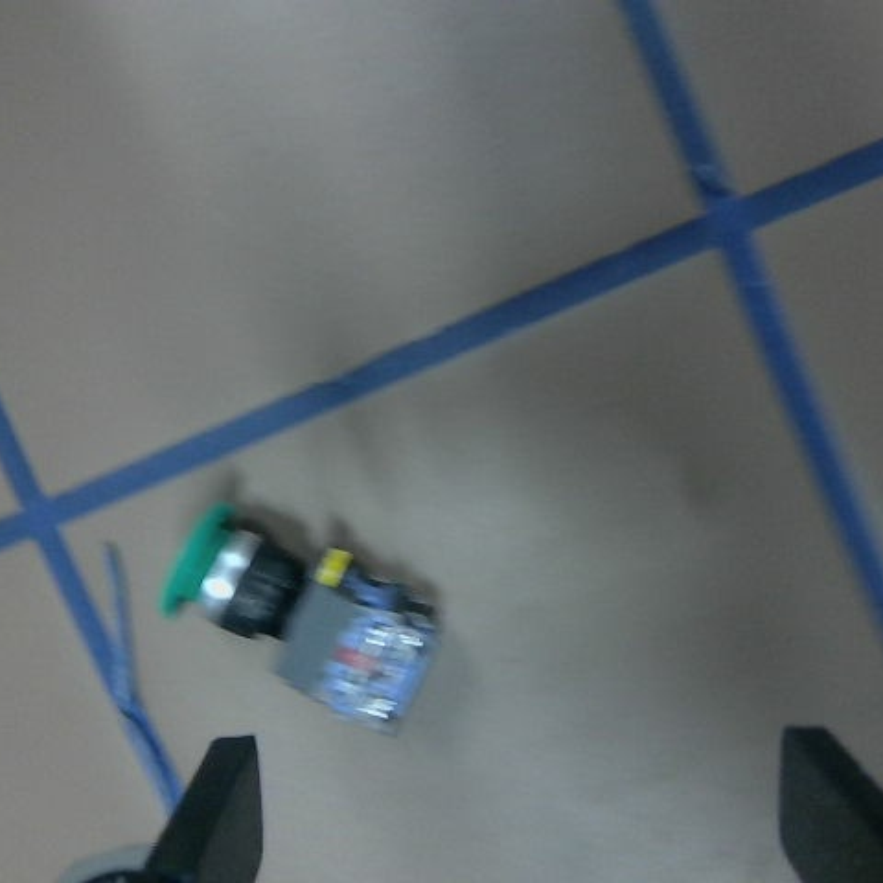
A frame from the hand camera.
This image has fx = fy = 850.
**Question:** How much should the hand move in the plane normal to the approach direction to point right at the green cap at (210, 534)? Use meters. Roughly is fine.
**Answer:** Left 0.08 meters; up 0.02 meters.

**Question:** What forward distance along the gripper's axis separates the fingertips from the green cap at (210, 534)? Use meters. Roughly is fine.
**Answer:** 0.09 meters.

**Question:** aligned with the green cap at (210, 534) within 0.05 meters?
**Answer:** No.

